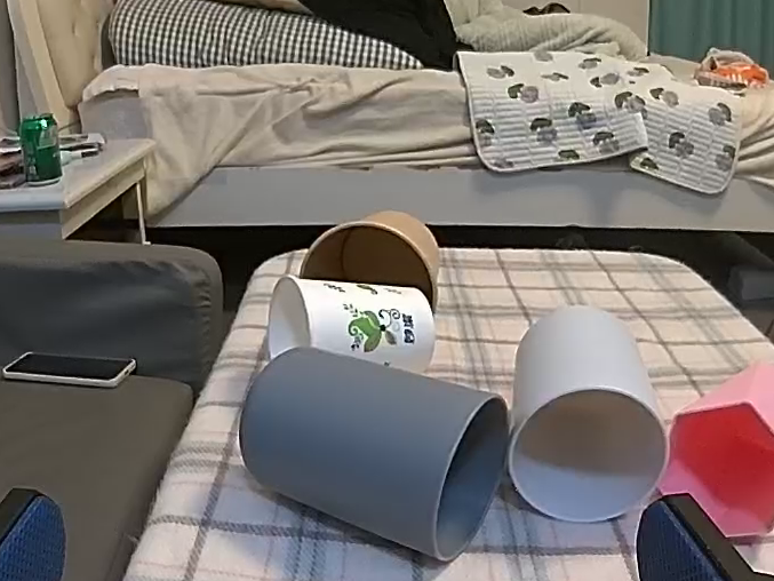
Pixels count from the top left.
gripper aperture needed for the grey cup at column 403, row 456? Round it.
7 cm
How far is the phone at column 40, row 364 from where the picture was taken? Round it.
84 cm
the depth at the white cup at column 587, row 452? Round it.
30 cm
